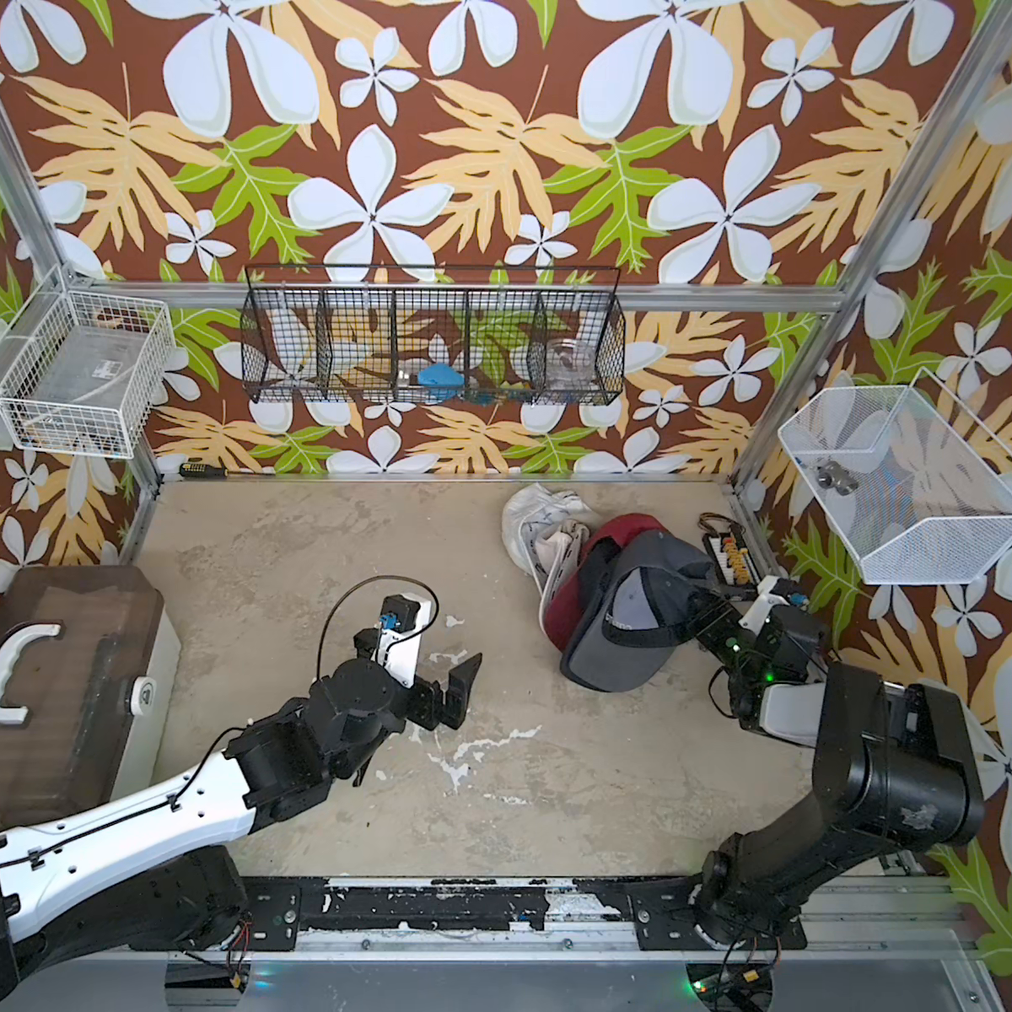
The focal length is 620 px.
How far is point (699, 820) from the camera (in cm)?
83.6
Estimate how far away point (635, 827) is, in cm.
83.1
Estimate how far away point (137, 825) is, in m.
0.474
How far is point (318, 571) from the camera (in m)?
1.104
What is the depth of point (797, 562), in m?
1.104
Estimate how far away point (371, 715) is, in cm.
53.3
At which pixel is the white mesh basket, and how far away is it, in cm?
(913, 486), 83.3 cm
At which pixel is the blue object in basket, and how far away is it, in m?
(439, 379), 0.967 m
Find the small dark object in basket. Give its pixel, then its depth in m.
(831, 473), 0.865 m
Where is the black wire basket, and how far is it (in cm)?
(362, 333), 98.9 cm
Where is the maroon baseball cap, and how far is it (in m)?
(568, 598), 0.942 m
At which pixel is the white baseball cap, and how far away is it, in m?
(541, 524), 1.137 m
